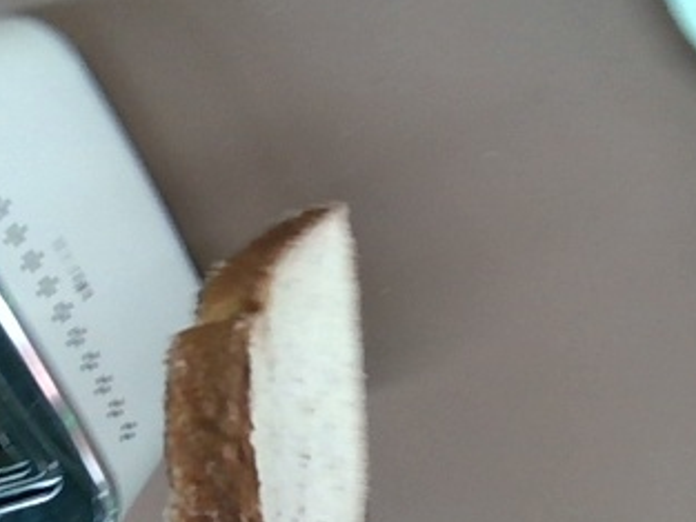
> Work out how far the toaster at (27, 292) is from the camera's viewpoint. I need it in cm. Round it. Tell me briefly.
The range from the camera to the toaster at (27, 292) is 36 centimetres.
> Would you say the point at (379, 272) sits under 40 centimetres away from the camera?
No
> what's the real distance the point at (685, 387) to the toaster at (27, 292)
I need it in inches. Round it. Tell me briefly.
Between the point at (685, 387) and the toaster at (27, 292), the distance is 14 inches.
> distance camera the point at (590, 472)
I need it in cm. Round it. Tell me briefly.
From the viewpoint of this photo, the point at (590, 472) is 53 centimetres away.
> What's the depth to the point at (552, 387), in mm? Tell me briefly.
The point at (552, 387) sits 513 millimetres from the camera.
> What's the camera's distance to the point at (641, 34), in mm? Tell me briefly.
Seen from the camera, the point at (641, 34) lies at a depth of 434 millimetres.
